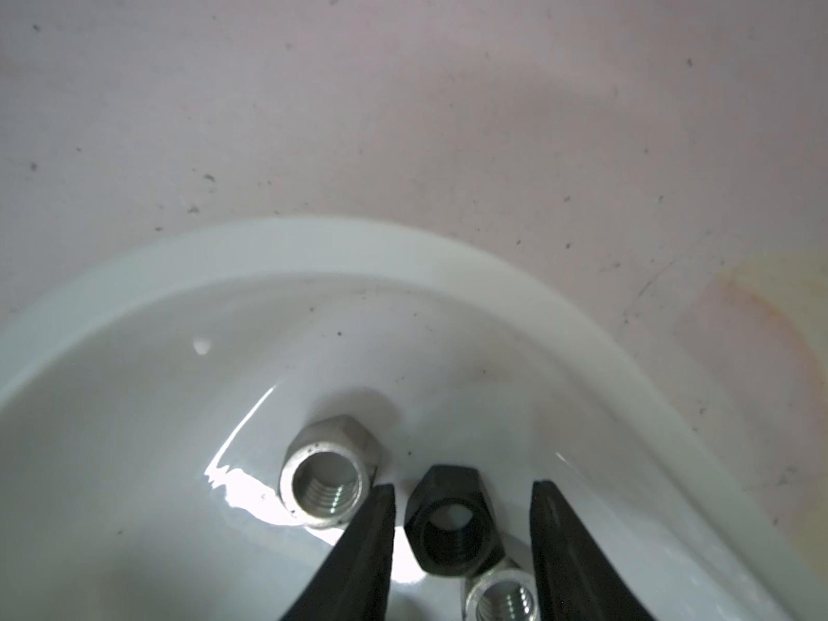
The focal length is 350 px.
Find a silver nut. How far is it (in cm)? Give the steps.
Location: (331, 456)
Endpoints: (285, 457), (371, 484)
Span in pixels = √((371 − 285)² + (484 − 457)²) = 90 px
Physical span ≈ 2.3 cm
Distance = focal length × physical span ÷ span in pixels = 350 × 2.3 ÷ 90 = 8.9 cm
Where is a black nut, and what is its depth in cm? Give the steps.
Location: (456, 548)
Endpoints: (405, 533), (491, 510)
Span in pixels = √((491 − 405)² + (533 − 510)²) = 89 px
Physical span ≈ 2.4 cm
Distance = focal length × physical span ÷ span in pixels = 350 × 2.4 ÷ 89 = 9.4 cm
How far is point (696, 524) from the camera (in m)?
0.113
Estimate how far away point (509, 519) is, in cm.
10.7
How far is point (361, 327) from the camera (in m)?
0.098
